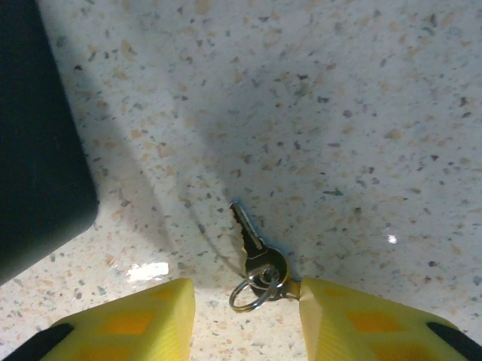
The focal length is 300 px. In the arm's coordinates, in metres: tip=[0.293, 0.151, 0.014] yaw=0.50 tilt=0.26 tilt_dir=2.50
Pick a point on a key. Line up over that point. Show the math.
Key: pixel (251, 244)
Going straight down, the gripper lands at: (247, 287)
Error right in the image ≈ 0.001 m
Error up in the image ≈ 0.015 m
Image right, in the arm's axes = (cos(yaw), sin(yaw)) = (cos(0.50), sin(0.50)) = (0.878, 0.479)
Image up, in the arm's axes = (-sin(yaw), cos(yaw)) = (-0.479, 0.878)
Move = error right · image right + error up · image up = 0.001 · (0.878, 0.479) + 0.015 · (-0.479, 0.878) = (-0.006, 0.014) m
Target = tip + move = (0.293, 0.151) + (-0.006, 0.014) = (0.287, 0.165) m
Distance to move = √((-0.006)² + 0.014²) = 0.015 m
Already lined up (within 0.02 m)? 0.015 < 0.02, so yes
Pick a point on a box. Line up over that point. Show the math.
Box: pixel (38, 150)
Going straight down, the gripper lands at: (247, 287)
Error right in the image ≈ -0.051 m
Error up in the image ≈ 0.046 m
Image right, in the arm's axes = (cos(yaw), sin(yaw)) = (cos(0.50), sin(0.50)) = (0.878, 0.479)
Image up, in the arm's axes = (-sin(yaw), cos(yaw)) = (-0.479, 0.878)
Move = error right · image right + error up · image up = -0.051 · (0.878, 0.479) + 0.046 · (-0.479, 0.878) = (-0.067, 0.016) m
Target = tip + move = (0.293, 0.151) + (-0.067, 0.016) = (0.226, 0.167) m
Distance to move = √((-0.067)² + 0.016²) = 0.069 m
Already lined up (within 0.02 m)? 0.069 ≥ 0.02, so no
